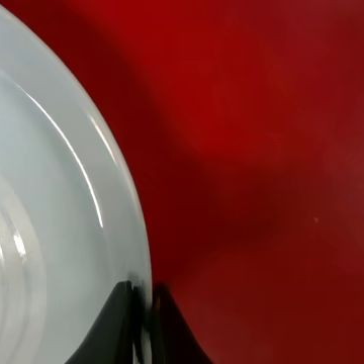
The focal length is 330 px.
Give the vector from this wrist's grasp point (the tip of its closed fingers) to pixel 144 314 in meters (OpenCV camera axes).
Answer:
(0.001, 0.005, 0.000)

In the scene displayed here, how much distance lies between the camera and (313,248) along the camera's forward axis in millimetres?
109

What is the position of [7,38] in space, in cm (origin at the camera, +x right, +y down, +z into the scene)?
(-4.8, -4.0, 8.5)

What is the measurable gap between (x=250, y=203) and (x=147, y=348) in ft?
0.174

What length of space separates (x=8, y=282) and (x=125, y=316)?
0.050 metres

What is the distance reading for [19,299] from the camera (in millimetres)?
99

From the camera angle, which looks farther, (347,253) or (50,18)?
(347,253)

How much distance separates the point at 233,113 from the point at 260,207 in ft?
0.099

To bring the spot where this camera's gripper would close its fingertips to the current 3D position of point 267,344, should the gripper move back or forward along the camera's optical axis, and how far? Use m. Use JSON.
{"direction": "forward", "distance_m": 0.018}

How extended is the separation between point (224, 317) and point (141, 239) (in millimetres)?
40

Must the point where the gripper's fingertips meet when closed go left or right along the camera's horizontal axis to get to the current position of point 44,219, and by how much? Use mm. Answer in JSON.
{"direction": "left", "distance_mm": 29}

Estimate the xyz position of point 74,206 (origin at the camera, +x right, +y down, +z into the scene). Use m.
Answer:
(-0.032, 0.007, 0.093)

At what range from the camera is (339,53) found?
101 mm

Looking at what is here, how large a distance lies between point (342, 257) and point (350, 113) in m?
0.045

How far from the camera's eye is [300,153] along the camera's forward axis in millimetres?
104

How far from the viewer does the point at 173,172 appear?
3.96 inches

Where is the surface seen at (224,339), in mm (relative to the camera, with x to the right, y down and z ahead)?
(14, 52, 111)

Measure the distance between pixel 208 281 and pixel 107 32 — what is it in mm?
82

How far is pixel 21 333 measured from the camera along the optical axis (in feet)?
0.330

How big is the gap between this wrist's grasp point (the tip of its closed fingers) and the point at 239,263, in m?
0.034

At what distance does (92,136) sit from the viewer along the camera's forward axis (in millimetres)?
91

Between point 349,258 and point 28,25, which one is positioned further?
point 349,258

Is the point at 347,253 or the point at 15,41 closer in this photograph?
the point at 15,41

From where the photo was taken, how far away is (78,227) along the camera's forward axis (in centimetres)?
9.5

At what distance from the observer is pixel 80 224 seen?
95 mm
